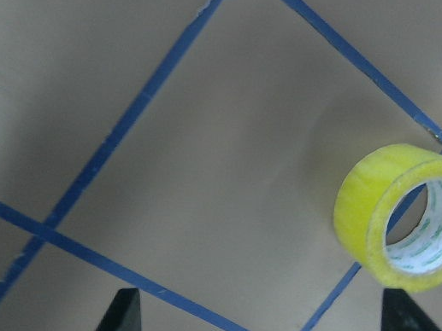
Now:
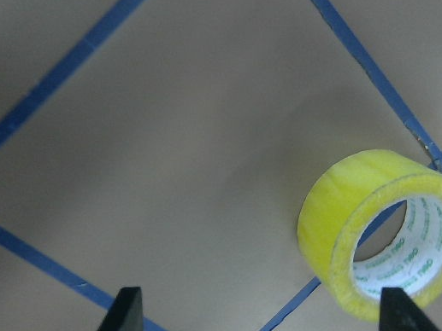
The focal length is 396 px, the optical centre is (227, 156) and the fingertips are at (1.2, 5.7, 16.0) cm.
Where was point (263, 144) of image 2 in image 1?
[294, 153]
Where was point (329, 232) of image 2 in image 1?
[361, 220]
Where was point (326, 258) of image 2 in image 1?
[361, 243]
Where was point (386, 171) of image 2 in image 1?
[402, 162]
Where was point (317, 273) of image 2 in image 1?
[356, 258]
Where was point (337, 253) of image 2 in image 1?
[370, 237]
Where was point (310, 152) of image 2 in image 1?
[335, 154]
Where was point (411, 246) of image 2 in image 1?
[436, 224]
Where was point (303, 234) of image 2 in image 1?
[339, 225]
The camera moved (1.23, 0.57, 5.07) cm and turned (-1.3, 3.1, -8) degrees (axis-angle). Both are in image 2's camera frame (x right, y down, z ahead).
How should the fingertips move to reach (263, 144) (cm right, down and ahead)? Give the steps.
Match in image 1: (294, 153)
Lens distortion: small
Corrected for the turn = (294, 153) rotated by (1.3, -3.1, 8) degrees = (273, 152)
Parallax in x = 273 - 263 = 10 px
Pixels from centre = 273 - 227 = 46 px
Depth = (focal length * move right - pixels from centre * move ahead) / parallax = (396 * 1.23 - 46 * 5.07) / 10 = (487.08 - 233.22) / 10 = 253.86 / 10 = 25.4 cm
Right of the camera = (x - centre x) * depth / focal length = (263 - 227) * 25.4 / 396 = 2.3 cm
Down from the camera = (y - centre y) * depth / focal length = (144 - 156) * 25.4 / 396 = -0.8 cm
From the fingertips = (right, down, depth) - fingertips = (2.3, -0.8, 25.4) - (1.2, 5.7, 16.0) = (1.1, -6.5, 9.4) cm
Would the fingertips close on that exact spot? no
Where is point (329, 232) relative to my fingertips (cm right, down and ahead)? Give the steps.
Match in image 1: (361, 220)
Lens distortion: small
Corrected for the turn = (361, 220) rotated by (1.3, -3.1, 8) degrees = (328, 226)
Parallax in y = 226 - 232 = -6 px, too small to triangulate
Depth ≈ 24.8 cm
Right of the camera = (x - centre x) * depth / focal length = (329 - 227) * 24.8 / 396 = 6.4 cm
Down from the camera = (y - centre y) * depth / focal length = (232 - 156) * 24.8 / 396 = 4.8 cm
From the fingertips = (right, down, depth) - fingertips = (6.4, 4.8, 24.8) - (1.2, 5.7, 16.0) = (5.2, -0.9, 8.8) cm
Would the fingertips close on that exact spot? no
